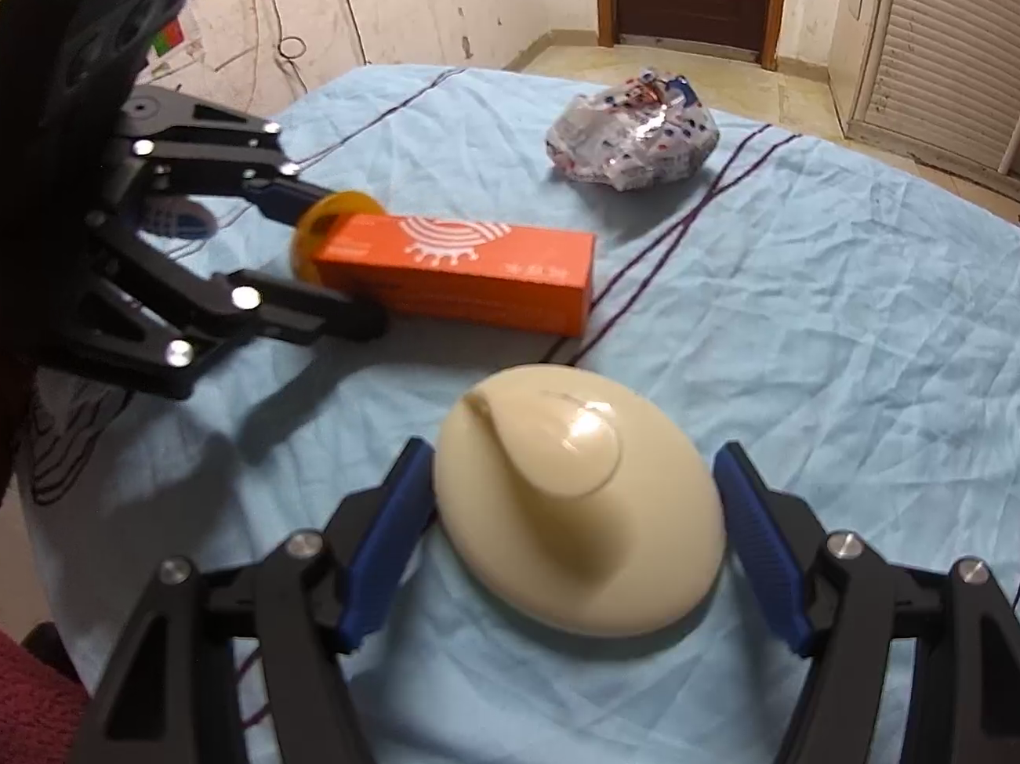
What's the actual width across the long orange box at pixel (455, 277)? (in centimeters)
Looks like 3.2 centimeters.
Let me know the depth of the cream round brush at pixel (573, 505). (in centimeters)
I'd estimate 9.1 centimeters.
How far away does the crumpled foil wrapper at pixel (632, 140) sit from the point where this was shot? (in centimeters)
Maybe 17.9 centimeters.
